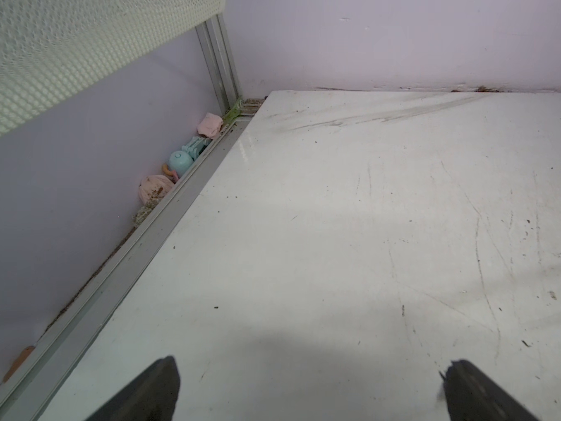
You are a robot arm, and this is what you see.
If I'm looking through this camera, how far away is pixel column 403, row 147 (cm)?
Approximately 29.0 cm.
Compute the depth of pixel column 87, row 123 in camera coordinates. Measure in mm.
Roughly 297 mm from the viewpoint.
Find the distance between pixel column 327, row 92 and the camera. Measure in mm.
It's roughly 407 mm from the lens.
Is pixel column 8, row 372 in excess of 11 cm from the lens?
yes
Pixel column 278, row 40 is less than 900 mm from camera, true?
yes
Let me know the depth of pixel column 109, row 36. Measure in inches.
The depth is 6.5 in.
